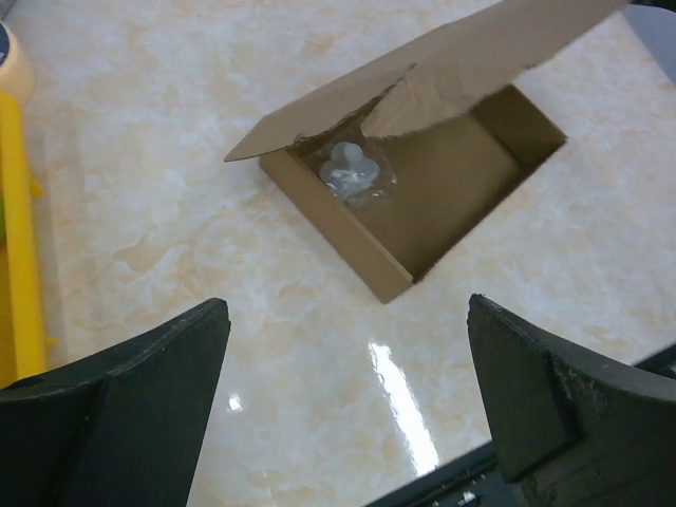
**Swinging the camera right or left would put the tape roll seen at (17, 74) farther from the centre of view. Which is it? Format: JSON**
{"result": "right"}

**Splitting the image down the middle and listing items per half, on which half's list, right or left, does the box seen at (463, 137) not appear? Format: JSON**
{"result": "left"}

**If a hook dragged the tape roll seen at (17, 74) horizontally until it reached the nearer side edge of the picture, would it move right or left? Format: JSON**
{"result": "left"}

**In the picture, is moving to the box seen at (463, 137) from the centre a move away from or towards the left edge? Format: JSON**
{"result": "away from"}

